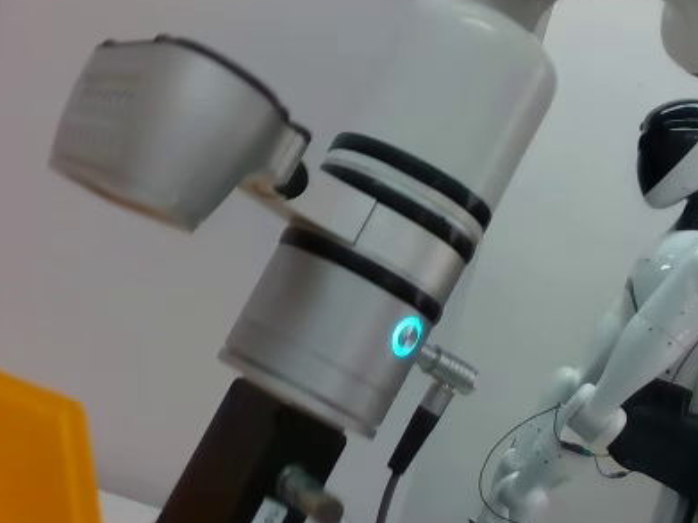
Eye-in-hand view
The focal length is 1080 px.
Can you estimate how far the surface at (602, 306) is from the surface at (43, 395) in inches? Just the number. 77.5
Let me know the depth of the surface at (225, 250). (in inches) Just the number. 32.3
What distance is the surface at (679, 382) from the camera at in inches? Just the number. 77.7
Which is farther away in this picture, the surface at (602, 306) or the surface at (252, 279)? surface at (602, 306)
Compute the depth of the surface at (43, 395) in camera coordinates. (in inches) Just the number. 19.0
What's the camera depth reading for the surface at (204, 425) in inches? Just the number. 32.3
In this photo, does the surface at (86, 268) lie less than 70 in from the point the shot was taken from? yes
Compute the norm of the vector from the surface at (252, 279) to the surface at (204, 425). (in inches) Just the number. 4.6
